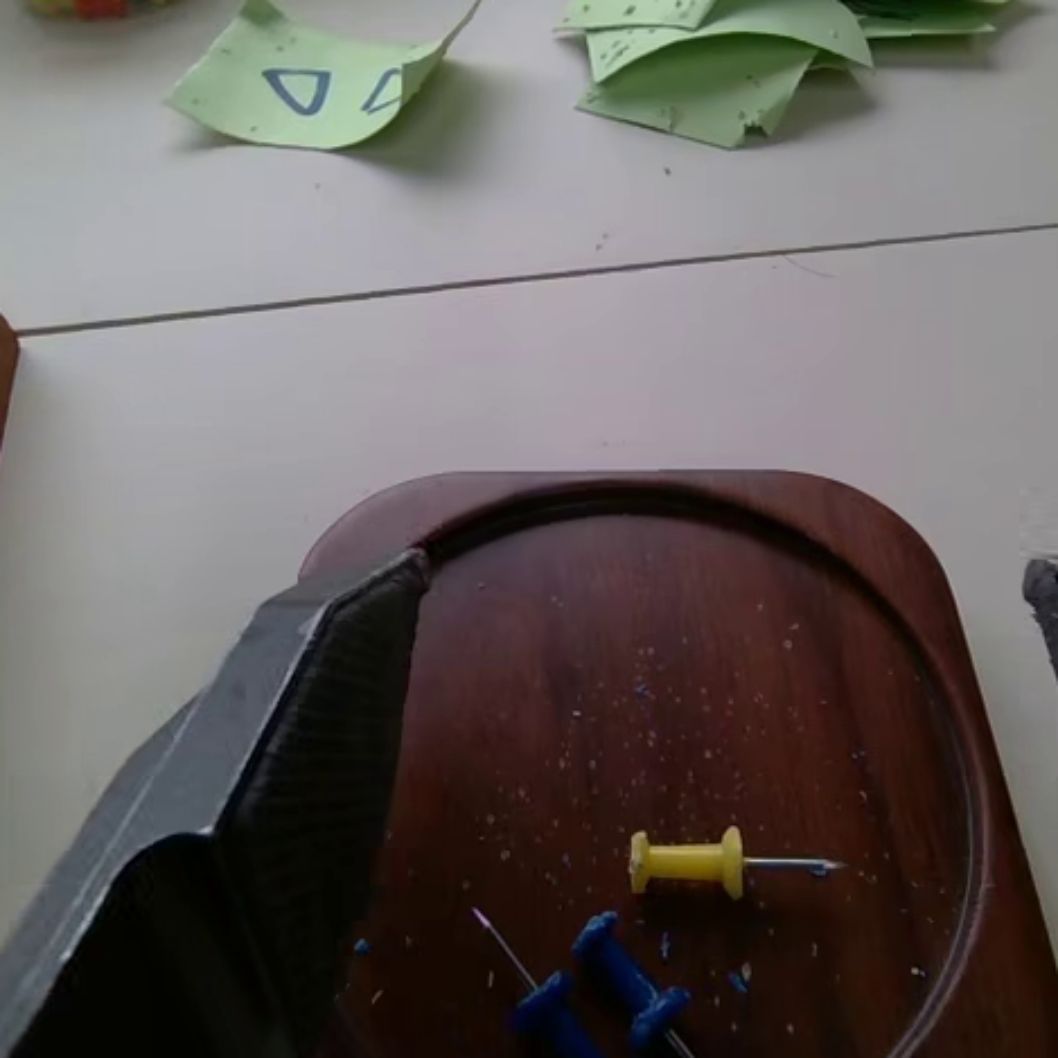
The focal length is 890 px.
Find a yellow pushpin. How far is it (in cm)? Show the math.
Position in the image: (691, 858)
Edges: (631, 857), (835, 870)
Span in pixels = sqrt((835 - 631)**2 + (870 - 857)**2) = 204 px
Real span ~ 2.7 cm
Distance from the camera = focal length * real span / span in pixels = 890 * 2.7 / 204 = 11.8 cm
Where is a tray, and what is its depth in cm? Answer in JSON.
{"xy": [894, 569], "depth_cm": 13.5}
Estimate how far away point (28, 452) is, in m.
0.158
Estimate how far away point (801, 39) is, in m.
0.234
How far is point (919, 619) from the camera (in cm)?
13.0
